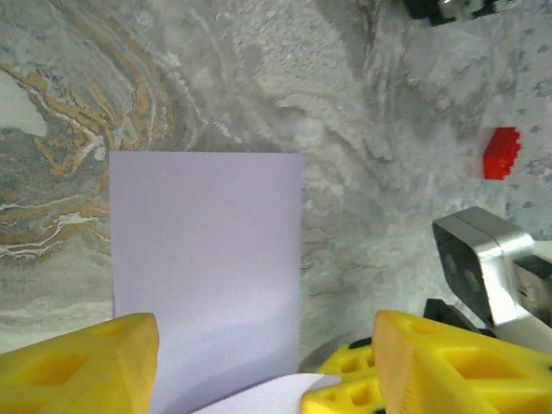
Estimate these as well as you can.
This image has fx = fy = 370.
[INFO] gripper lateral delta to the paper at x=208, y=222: Left by 23 millimetres
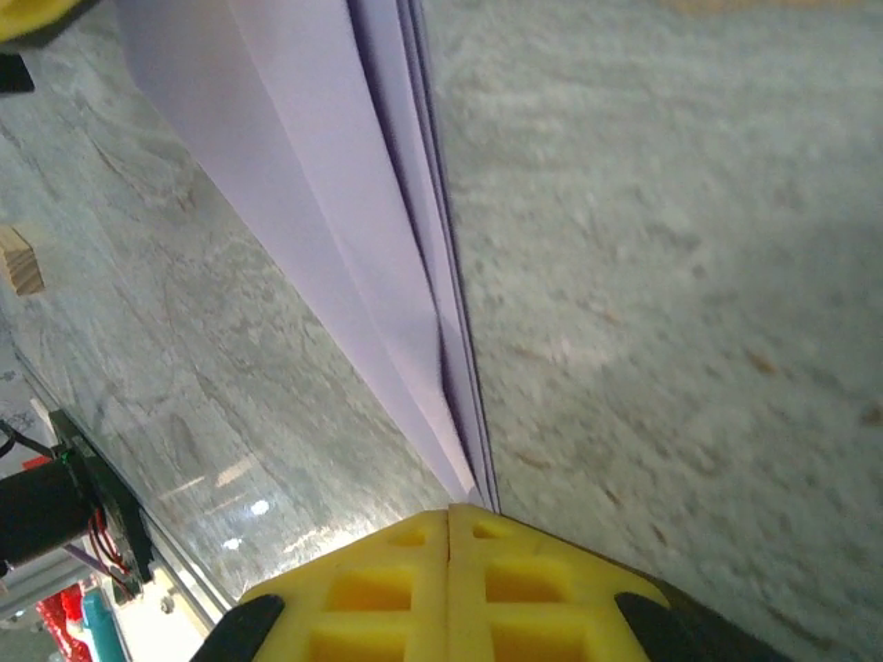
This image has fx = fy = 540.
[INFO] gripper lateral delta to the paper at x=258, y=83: Left by 35 millimetres
